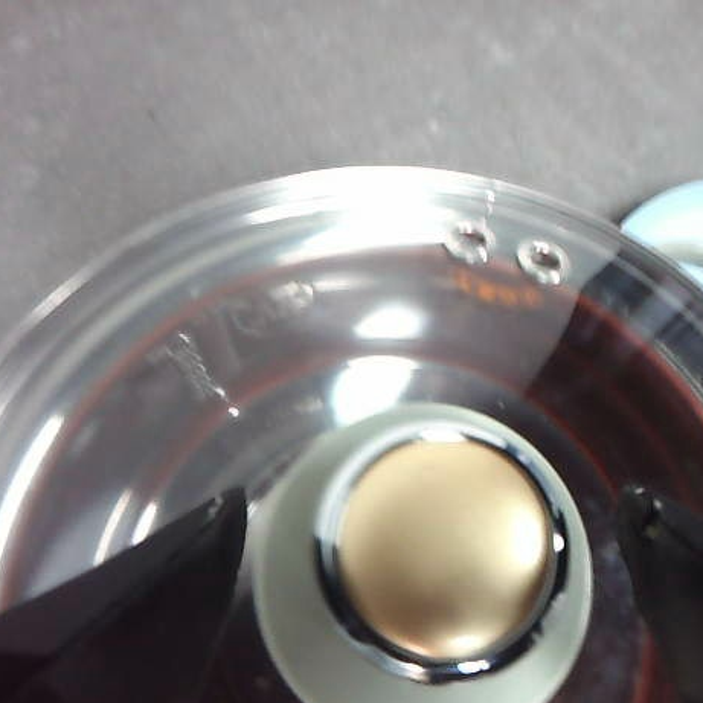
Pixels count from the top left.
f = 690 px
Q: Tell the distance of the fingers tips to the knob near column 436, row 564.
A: Around 0.9 inches, I'd say.
